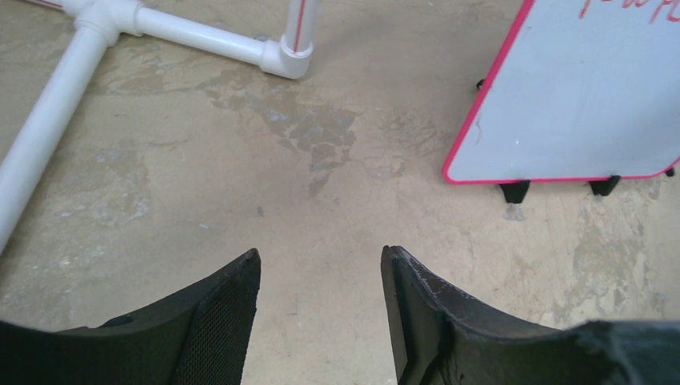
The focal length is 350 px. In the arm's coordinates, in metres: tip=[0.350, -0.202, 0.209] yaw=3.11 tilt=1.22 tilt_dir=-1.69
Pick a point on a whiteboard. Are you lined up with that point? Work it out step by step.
Whiteboard: at (572, 119)
Where the gripper would land if lowered straight down: (285, 292)
Offset right in the image ≈ 0.271 m
Offset up in the image ≈ 0.166 m
Image right, in the arm's axes = (cos(yaw), sin(yaw)) = (cos(3.11), sin(3.11)) = (-1.000, 0.032)
Image up, in the arm's axes = (-sin(yaw), cos(yaw)) = (-0.032, -1.000)
Move = offset right × image right + offset up × image up = 0.271 × (-1.000, 0.032) + 0.166 × (-0.032, -1.000) = (-0.276, -0.157) m
Target = tip + move = (0.350, -0.202) + (-0.276, -0.157) = (0.074, -0.359) m
Distance to move = √((-0.276)² + (-0.157)²) = 0.318 m
Lined up (within 0.02 m)? 0.318 ≥ 0.02, so no
